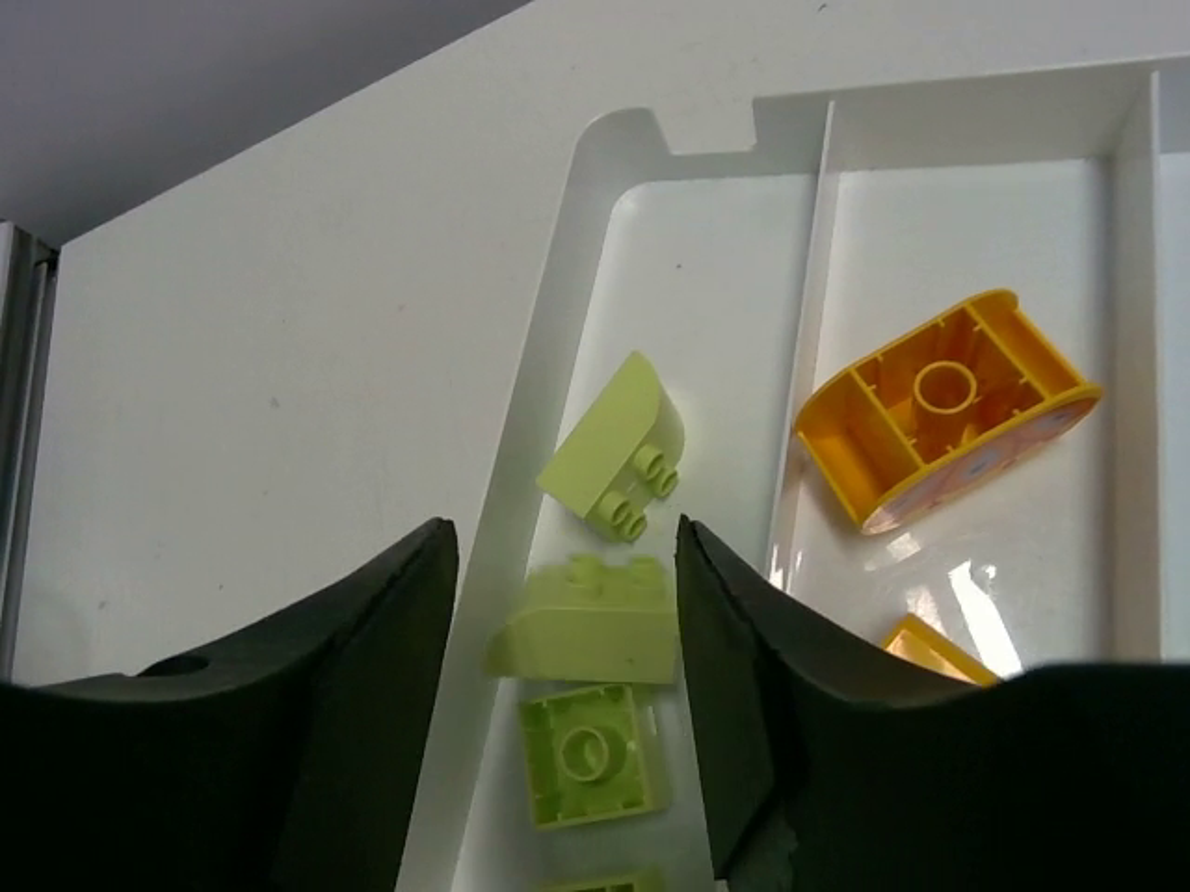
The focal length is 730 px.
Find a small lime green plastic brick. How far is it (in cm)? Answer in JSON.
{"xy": [614, 465], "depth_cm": 20.0}
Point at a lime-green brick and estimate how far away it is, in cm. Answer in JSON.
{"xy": [592, 621], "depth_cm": 19.2}
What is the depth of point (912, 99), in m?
0.21
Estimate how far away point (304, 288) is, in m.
0.31
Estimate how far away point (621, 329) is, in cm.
24.9
